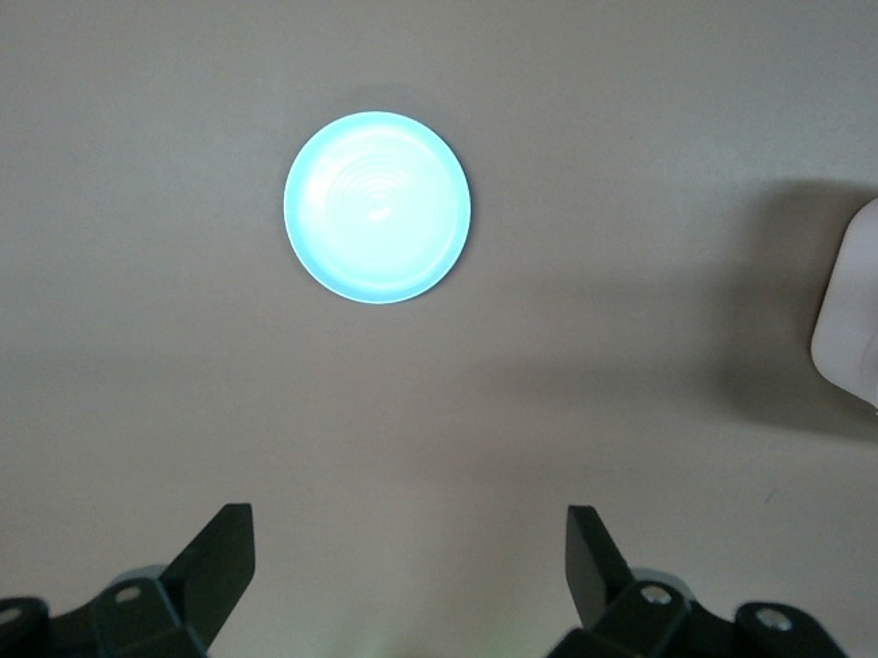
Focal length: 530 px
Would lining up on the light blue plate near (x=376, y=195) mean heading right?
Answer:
No
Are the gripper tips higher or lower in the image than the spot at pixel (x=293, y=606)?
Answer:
Higher
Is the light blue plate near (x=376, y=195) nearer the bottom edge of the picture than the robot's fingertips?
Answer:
No
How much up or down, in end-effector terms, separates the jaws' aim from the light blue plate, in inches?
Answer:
up: 6.7
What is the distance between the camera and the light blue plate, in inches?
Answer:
21.2
